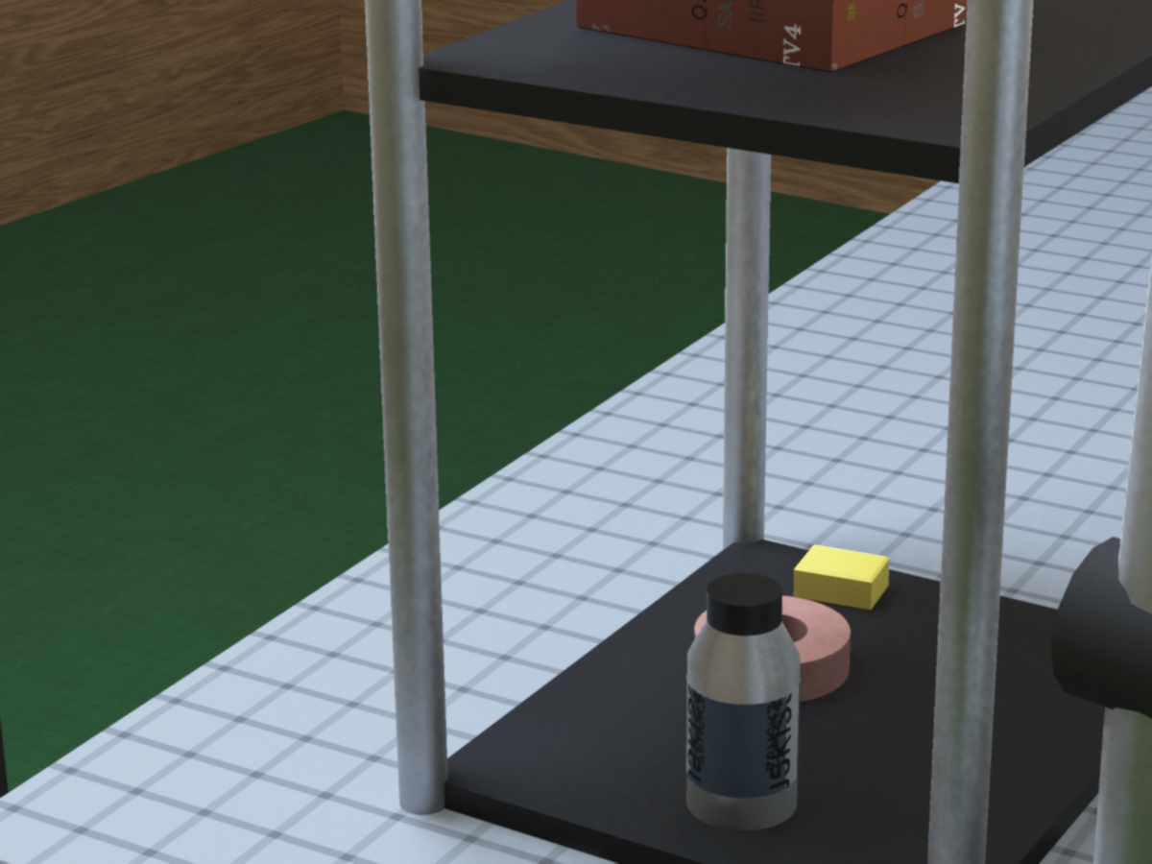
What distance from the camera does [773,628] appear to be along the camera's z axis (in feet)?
3.35

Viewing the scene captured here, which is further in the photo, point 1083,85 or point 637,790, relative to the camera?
point 637,790

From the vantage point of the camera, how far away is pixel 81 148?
509.3 centimetres

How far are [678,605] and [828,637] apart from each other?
100 mm

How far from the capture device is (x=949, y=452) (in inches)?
34.98

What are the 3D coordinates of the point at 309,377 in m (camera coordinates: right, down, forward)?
(-0.431, -0.088, 4.191)

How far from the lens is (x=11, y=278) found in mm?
4669

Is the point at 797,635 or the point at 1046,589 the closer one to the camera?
the point at 797,635

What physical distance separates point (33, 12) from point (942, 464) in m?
3.79

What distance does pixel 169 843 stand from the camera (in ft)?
3.48

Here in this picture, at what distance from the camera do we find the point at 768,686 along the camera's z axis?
1019 mm

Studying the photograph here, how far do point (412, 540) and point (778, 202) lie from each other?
13.353ft

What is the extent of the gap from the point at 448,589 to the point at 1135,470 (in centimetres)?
54.2

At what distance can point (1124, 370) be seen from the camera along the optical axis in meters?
1.55

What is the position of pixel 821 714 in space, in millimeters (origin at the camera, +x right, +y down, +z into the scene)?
(107, 123, 1130)

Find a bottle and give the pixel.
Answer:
(742, 708)

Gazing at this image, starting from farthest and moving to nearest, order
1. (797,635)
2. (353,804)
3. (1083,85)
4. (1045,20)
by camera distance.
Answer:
1. (797,635)
2. (353,804)
3. (1045,20)
4. (1083,85)

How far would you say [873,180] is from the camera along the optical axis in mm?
4967
